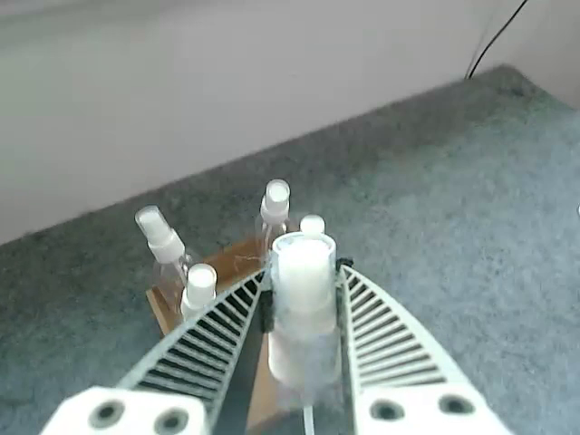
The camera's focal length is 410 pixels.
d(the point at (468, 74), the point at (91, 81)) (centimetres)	55
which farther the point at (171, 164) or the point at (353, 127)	point at (353, 127)
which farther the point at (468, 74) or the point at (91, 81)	point at (468, 74)
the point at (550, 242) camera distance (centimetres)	44
